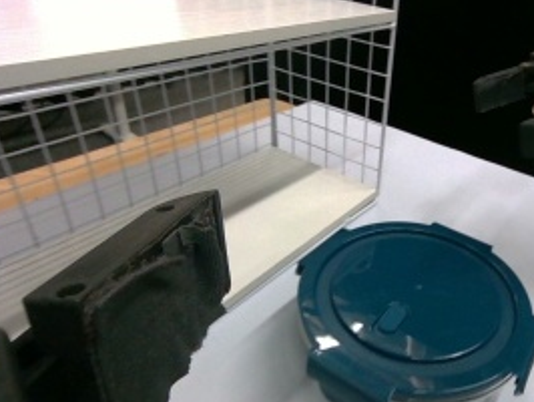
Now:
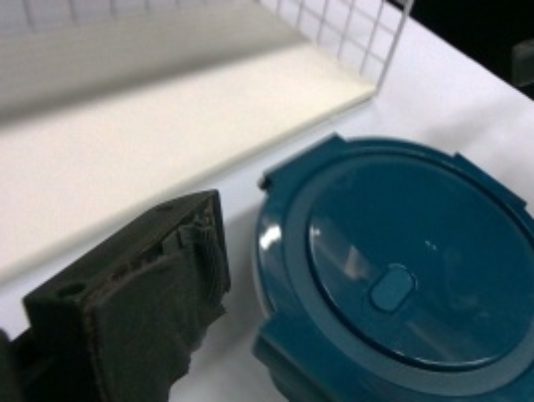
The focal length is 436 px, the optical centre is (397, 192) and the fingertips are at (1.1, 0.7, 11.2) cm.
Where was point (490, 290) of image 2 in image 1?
[466, 307]
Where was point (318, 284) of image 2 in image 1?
[342, 323]
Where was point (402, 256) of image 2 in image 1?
[398, 296]
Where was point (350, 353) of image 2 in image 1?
[368, 360]
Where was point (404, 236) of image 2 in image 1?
[398, 283]
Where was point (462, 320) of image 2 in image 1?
[446, 329]
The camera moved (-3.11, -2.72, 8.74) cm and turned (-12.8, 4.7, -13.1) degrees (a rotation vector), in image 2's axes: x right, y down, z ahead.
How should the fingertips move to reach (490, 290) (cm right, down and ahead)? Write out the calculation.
In image 1: (466, 307)
Lens distortion: small
Corrected for the turn = (466, 307) rotated by (12.8, -4.7, 13.1) degrees = (412, 215)
Parallax in x = 412 - 490 = -78 px
Pixels from centre = 412 - 397 = 15 px
Depth = (focal length * move right - pixels from centre * move ahead) / parallax = (436 * (-3.11) - 15 * 8.74) / (-78) = (-1355.96 - 131.1) / (-78) = -1487.06 / (-78) = 19.1 cm
Right of the camera = (x - centre x) * depth / focal length = (490 - 397) * 19.1 / 436 = 4.1 cm
Down from the camera = (y - centre y) * depth / focal length = (290 - 192) * 19.1 / 436 = 4.3 cm
From the fingertips = (right, down, depth) - fingertips = (4.1, 4.3, 19.1) - (1.1, 0.7, 11.2) = (3.0, 3.6, 7.9) cm
Would closing now pinch that exact spot? no
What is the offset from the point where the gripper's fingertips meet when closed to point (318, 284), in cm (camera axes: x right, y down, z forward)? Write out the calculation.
In image 1: (342, 323)
Lens distortion: small
Corrected for the turn = (342, 323) rotated by (12.8, -4.7, 13.1) degrees = (291, 205)
Parallax in y = 205 - 284 = -79 px
Pixels from centre = 205 - 192 = 13 px
Depth = (focal length * move down - pixels from centre * move ahead) / parallax = (436 * (-2.72) - 13 * 8.74) / (-79) = (-1185.92 - 113.62) / (-79) = -1299.54 / (-79) = 16.4 cm
Right of the camera = (x - centre x) * depth / focal length = (318 - 397) * 16.4 / 436 = -3.0 cm
Down from the camera = (y - centre y) * depth / focal length = (284 - 192) * 16.4 / 436 = 3.5 cm
From the fingertips = (right, down, depth) - fingertips = (-3.0, 3.5, 16.4) - (1.1, 0.7, 11.2) = (-4.1, 2.8, 5.2) cm
Would closing now pinch that exact spot? no
